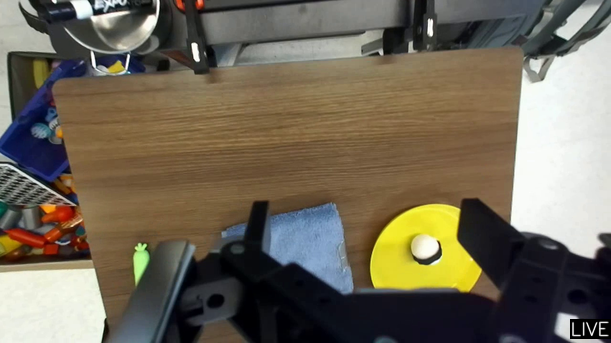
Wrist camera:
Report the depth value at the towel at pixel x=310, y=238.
Roughly 48.7 cm
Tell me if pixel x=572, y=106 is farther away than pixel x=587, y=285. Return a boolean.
True
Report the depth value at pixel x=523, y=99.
Roughly 125.2 cm
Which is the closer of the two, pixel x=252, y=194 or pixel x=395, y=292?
Pixel x=395, y=292
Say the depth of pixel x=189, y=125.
Roughly 46.2 cm
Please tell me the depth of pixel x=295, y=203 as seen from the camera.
Roughly 50.3 cm
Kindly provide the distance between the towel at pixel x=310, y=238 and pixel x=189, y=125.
Roughly 22.3 cm
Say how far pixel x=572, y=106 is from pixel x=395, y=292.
Roughly 153.4 cm
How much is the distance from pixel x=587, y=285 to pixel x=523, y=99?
Roughly 136.7 cm
